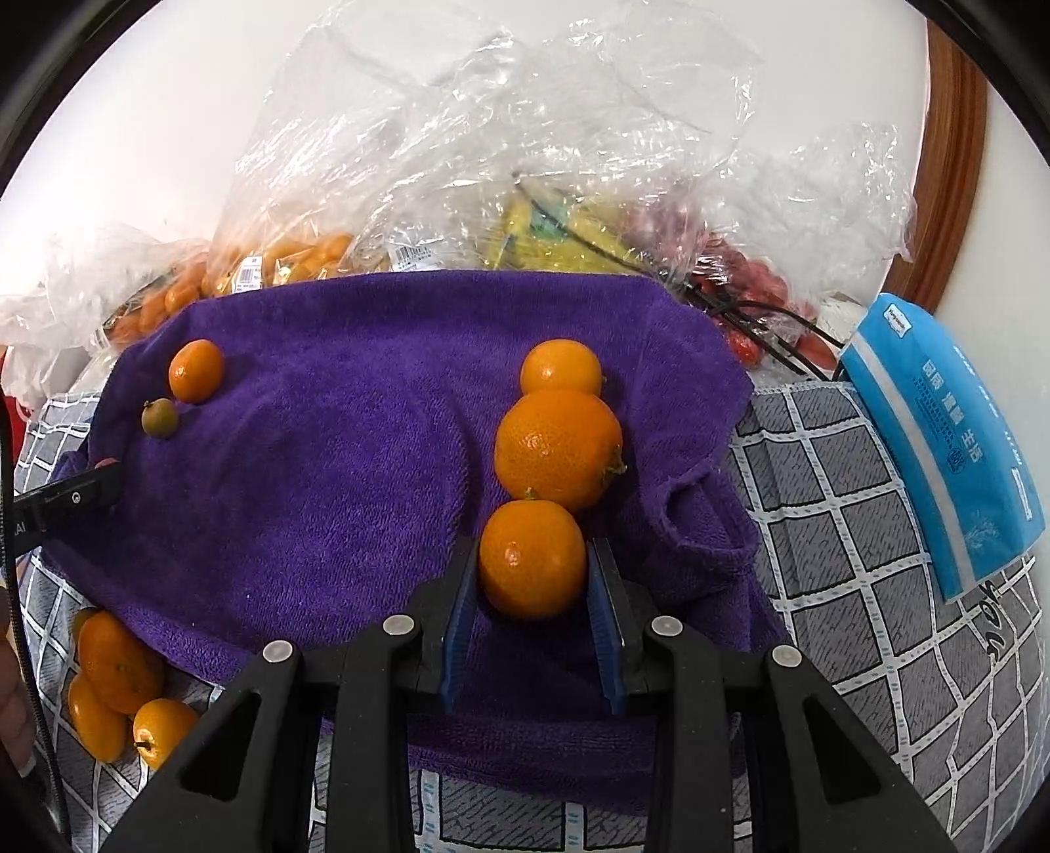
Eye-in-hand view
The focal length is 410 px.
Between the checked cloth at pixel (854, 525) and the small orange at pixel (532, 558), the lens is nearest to the small orange.
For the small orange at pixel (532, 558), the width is 2.9cm.
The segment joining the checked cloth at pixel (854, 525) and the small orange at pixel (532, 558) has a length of 14.1cm.
